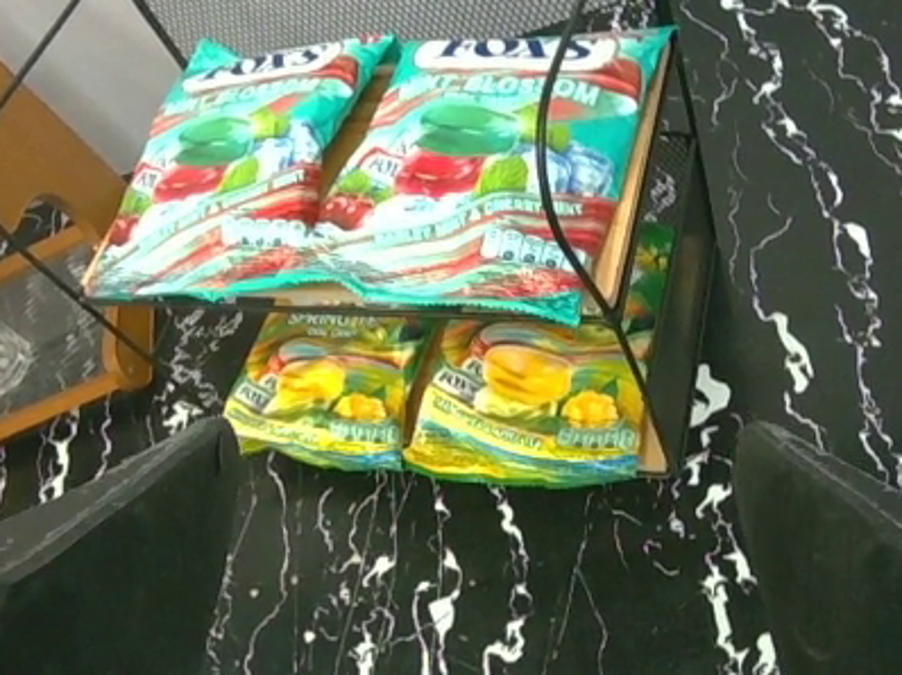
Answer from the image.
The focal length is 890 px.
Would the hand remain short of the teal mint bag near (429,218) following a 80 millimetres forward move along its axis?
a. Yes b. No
a
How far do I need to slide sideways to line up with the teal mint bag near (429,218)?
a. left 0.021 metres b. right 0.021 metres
a
